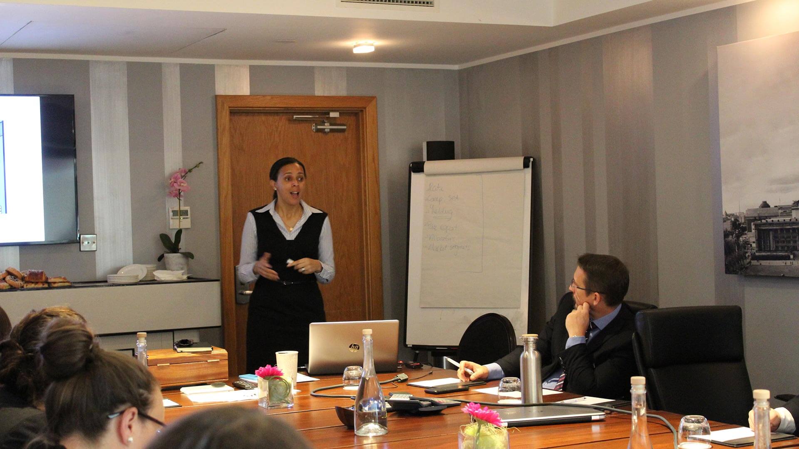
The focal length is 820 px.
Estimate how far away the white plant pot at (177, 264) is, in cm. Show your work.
Edges: (161, 260), (189, 260)
Physical size: about 17.1 cm
Size in the image = 189 - 161 = 28 px
Depth = focal length * physical size / size in the image = 820 * 17.1 / 28 = 500.8 cm
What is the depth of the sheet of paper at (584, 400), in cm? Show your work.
Edges: (560, 402), (614, 400)
Physical size: about 16.8 cm
Size in the image = sqrt((614 - 560)^2 + (402 - 400)^2) = 54 px
Depth = focal length * physical size / size in the image = 820 * 16.8 / 54 = 255.1 cm
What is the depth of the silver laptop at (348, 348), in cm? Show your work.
Edges: (308, 349), (398, 346)
Physical size: about 35.6 cm
Size in the image = sqrt((398 - 308)^2 + (349 - 346)^2) = 90 px
Depth = focal length * physical size / size in the image = 820 * 35.6 / 90 = 324.4 cm
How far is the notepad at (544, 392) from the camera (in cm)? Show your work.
Edges: (474, 389), (558, 394)
Physical size: about 28.8 cm
Size in the image = sqrt((558 - 474)^2 + (394 - 389)^2) = 84 px
Depth = focal length * physical size / size in the image = 820 * 28.8 / 84 = 281.1 cm
